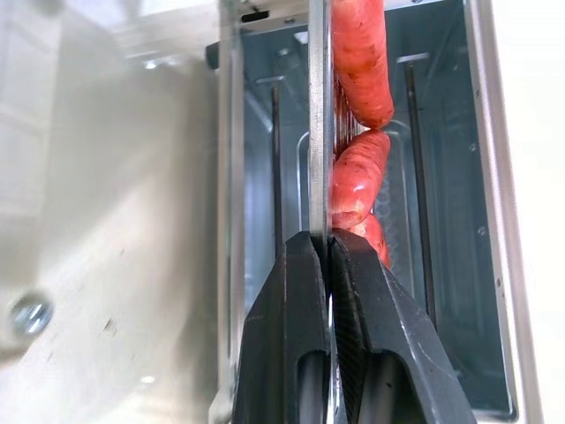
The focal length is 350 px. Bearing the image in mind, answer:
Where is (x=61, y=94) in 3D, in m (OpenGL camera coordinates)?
(-0.115, 0.062, -0.182)

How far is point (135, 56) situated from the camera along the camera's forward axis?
0.823 feet

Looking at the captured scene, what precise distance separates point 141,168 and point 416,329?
22.7cm

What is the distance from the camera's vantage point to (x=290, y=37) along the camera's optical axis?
0.226 metres

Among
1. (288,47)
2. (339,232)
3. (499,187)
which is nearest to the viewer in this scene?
(339,232)

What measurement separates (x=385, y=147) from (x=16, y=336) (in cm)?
17.9

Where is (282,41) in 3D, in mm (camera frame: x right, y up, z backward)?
(3, 113, -229)

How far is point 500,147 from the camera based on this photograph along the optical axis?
16.5 centimetres

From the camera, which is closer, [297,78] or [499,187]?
[499,187]

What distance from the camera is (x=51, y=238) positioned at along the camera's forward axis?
0.167m

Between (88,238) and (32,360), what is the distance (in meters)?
0.065

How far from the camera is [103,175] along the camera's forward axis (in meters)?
0.208

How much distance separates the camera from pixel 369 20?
9.5cm

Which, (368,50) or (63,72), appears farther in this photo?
(63,72)

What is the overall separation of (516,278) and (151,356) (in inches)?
8.49

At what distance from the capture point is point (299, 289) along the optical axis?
0.217 feet

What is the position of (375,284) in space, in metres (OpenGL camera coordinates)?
(0.019, -0.014, -0.067)

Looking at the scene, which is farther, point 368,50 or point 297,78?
point 297,78

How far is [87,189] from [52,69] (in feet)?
0.210

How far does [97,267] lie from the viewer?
195mm

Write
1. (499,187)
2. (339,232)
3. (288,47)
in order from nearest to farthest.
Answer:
(339,232) < (499,187) < (288,47)

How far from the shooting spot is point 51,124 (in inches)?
6.87

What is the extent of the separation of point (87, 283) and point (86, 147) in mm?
77
